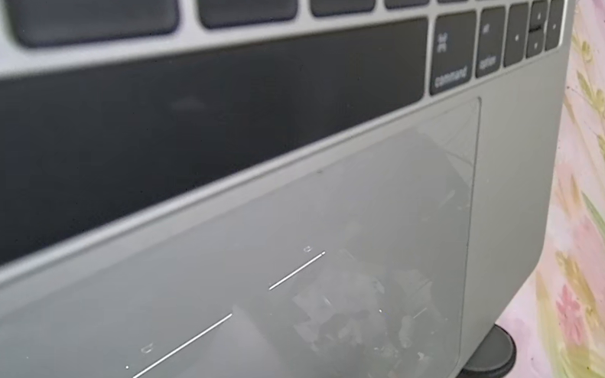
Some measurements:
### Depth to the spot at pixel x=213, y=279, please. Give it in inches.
3.1 in or so.

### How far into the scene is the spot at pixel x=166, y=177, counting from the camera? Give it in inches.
That's 2.7 in.

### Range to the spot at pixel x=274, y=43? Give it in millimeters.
Its depth is about 75 mm.

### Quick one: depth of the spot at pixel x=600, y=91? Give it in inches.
It's about 15.2 in away.

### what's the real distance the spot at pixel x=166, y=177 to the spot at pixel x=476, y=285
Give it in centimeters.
Close to 12.1 cm.

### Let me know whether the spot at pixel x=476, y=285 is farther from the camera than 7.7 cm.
Yep

